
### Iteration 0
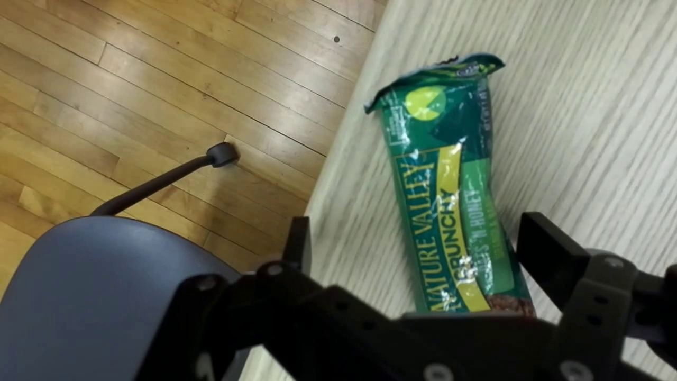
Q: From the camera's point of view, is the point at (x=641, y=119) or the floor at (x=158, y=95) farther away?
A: The floor at (x=158, y=95).

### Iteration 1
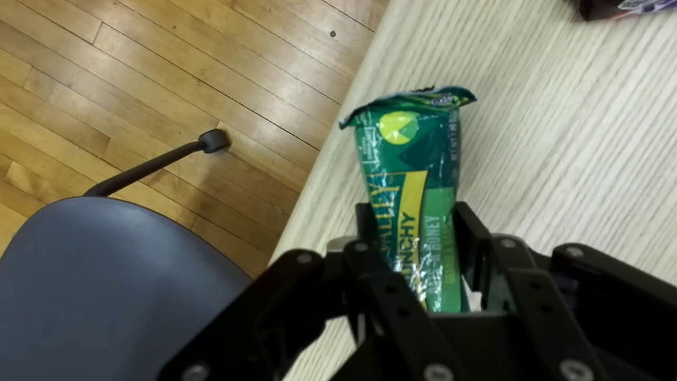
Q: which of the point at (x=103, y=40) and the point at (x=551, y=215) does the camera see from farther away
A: The point at (x=103, y=40).
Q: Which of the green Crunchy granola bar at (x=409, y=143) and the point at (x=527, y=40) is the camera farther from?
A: The point at (x=527, y=40).

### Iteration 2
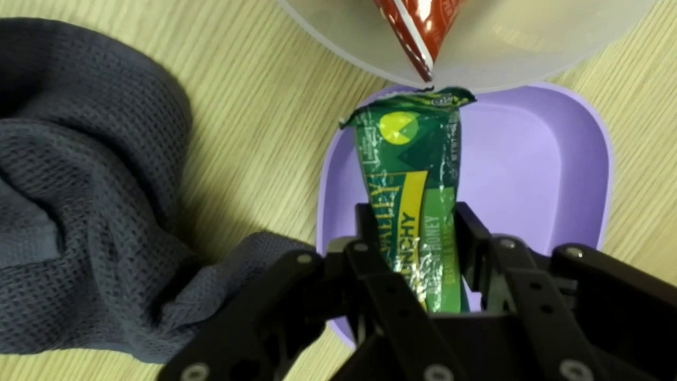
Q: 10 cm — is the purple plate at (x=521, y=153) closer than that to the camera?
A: No.

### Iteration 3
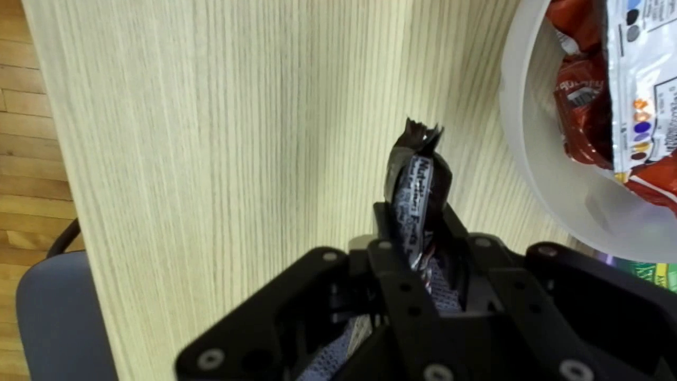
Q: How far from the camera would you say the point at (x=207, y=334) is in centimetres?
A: 9.1 cm.
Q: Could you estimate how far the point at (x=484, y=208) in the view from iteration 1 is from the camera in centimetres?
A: 20.3 cm.
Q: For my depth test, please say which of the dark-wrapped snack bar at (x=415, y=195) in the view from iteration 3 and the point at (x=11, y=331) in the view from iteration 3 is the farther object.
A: The point at (x=11, y=331) in the view from iteration 3.
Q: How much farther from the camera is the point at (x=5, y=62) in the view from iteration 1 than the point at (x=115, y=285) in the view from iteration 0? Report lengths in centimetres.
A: 36.7 cm.
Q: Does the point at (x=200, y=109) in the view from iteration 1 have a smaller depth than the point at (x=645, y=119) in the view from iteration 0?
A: No.
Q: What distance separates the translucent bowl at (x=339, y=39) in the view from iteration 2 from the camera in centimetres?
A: 17.6 cm.
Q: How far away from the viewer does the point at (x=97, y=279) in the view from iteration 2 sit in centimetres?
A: 19.8 cm.
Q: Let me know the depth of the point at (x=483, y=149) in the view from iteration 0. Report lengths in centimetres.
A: 14.9 cm.
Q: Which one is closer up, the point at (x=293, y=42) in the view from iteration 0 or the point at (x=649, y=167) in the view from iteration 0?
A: The point at (x=649, y=167) in the view from iteration 0.
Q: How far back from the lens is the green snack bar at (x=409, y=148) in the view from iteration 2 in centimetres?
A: 15.5 cm.
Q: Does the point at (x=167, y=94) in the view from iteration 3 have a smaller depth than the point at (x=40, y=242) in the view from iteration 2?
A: No.
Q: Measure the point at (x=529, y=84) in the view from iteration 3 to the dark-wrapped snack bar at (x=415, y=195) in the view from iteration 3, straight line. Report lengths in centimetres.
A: 15.8 cm.
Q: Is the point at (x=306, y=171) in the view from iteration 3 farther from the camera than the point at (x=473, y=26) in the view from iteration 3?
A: Yes.
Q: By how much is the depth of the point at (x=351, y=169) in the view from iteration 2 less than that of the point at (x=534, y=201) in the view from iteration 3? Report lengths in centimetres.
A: 4.0 cm.
